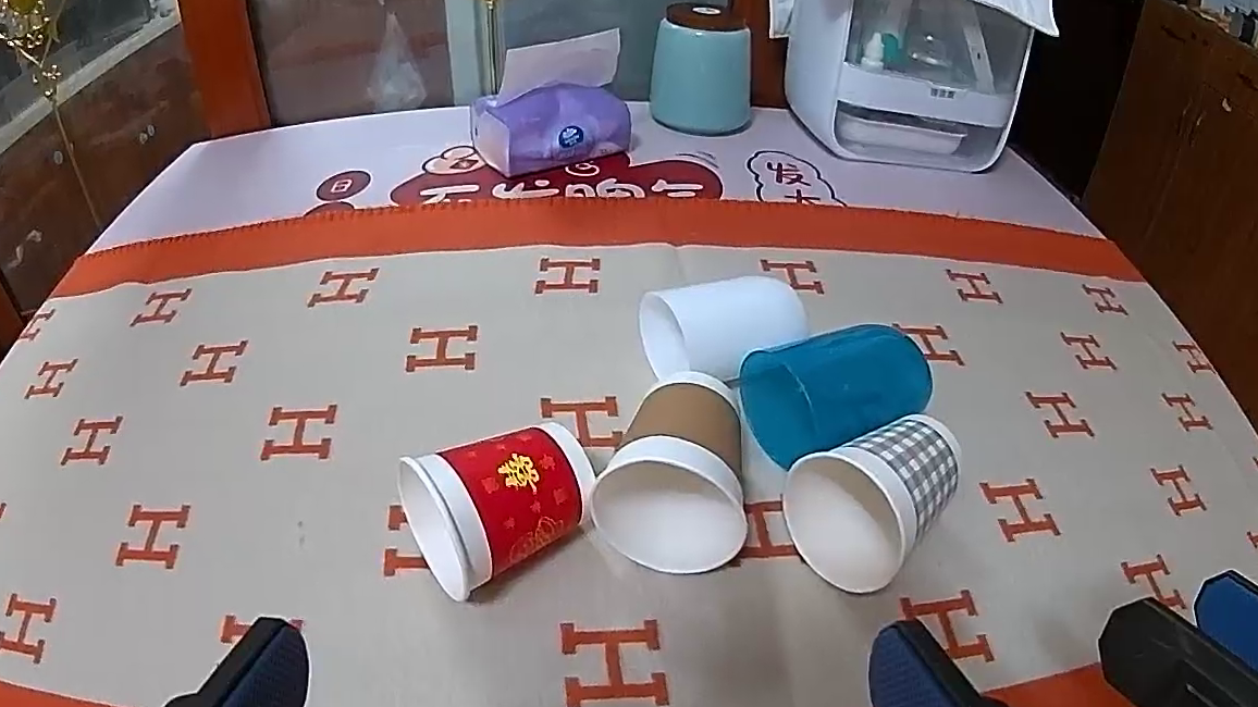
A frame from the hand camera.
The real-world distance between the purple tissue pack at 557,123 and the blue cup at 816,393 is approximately 40.0 cm.
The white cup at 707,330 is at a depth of 36.9 cm.
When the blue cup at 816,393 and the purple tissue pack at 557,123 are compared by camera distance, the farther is the purple tissue pack.
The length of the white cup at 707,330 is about 10.3 cm.
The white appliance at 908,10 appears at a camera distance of 52.6 cm.
